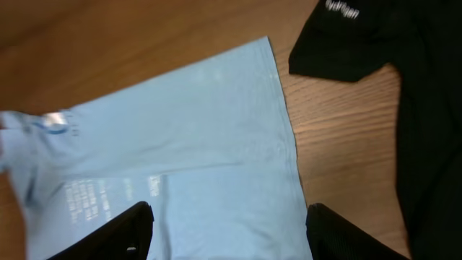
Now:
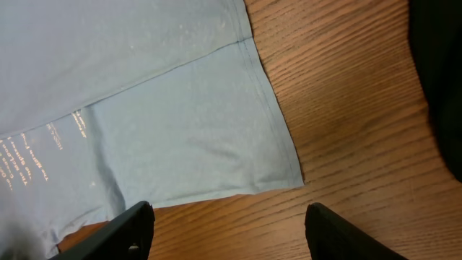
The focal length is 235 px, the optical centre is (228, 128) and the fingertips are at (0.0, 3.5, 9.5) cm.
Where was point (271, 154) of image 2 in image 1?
[296, 242]
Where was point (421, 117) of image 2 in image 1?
[399, 232]
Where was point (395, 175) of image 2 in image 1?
out of view
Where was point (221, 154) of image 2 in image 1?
[259, 234]
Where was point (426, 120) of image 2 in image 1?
[403, 235]
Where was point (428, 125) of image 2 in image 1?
[404, 239]
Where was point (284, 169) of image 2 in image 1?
[303, 255]
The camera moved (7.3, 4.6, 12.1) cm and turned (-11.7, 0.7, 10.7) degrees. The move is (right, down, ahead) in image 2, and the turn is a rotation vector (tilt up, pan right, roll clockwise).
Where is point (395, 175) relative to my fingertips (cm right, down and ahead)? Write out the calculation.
In image 1: out of view, so can't triangulate
Depth ≈ 21.4 cm
Right of the camera = (x - centre x) · depth / focal length = (395 - 228) · 21.4 / 235 = 15.2 cm
Down from the camera = (y - centre y) · depth / focal length = (175 - 128) · 21.4 / 235 = 4.3 cm
From the fingertips = (right, down, depth) - fingertips = (15.2, 4.3, 21.4) - (0.0, 3.5, 9.5) = (15.2, 0.8, 11.9) cm
Between the fingers? no
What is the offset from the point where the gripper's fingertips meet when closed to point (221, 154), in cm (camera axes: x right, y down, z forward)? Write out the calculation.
In image 1: (259, 234)
Lens distortion: small
With the camera's turn undone = (259, 234) rotated by (11.7, -0.7, -10.7) degrees = (268, 174)
Disparity in x = 268 - 221 = 47 px
Pixels from centre = 268 - 228 = 40 px
Depth = (focal length · move right - pixels from centre · move ahead) / disparity = (235 · 7.3 - 40 · 12.1) / 47 = (1715.5 - 484) / 47 = 1231.5 / 47 = 26.2 cm
Right of the camera = (x - centre x) · depth / focal length = (221 - 228) · 26.2 / 235 = -0.8 cm
Down from the camera = (y - centre y) · depth / focal length = (154 - 128) · 26.2 / 235 = 2.9 cm
From the fingertips = (right, down, depth) - fingertips = (-0.8, 2.9, 26.2) - (0.0, 3.5, 9.5) = (-0.8, -0.6, 16.7) cm
Between the fingers? no
